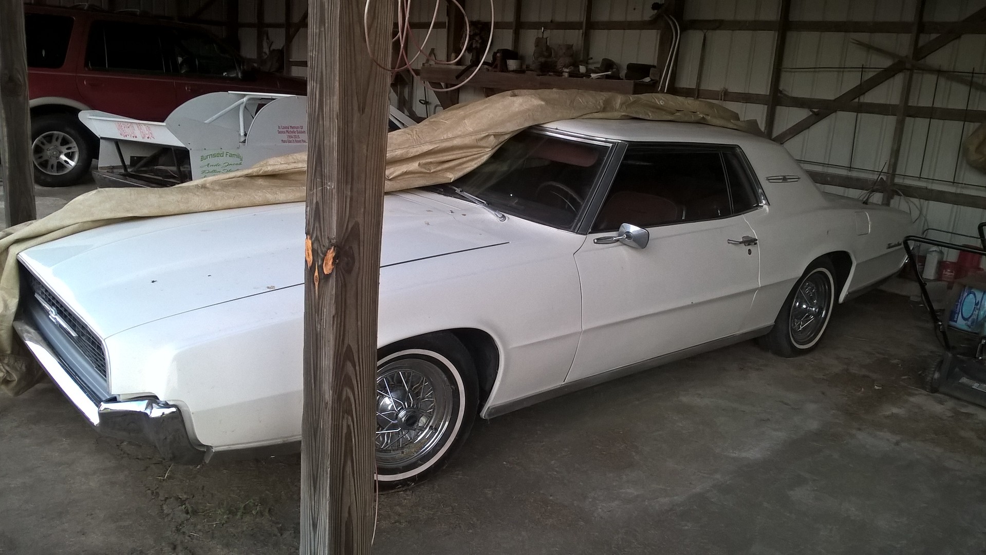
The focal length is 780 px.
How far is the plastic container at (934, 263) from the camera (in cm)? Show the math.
Edge pixels: (937, 247), (928, 280)
True size ≈ 31.1 cm
Size in pixels = √((937 − 928)² + (280 − 247)²) = 34 px
Distance from the camera = focal length × true size / size in pixels = 780 × 31.1 / 34 = 713.5 cm
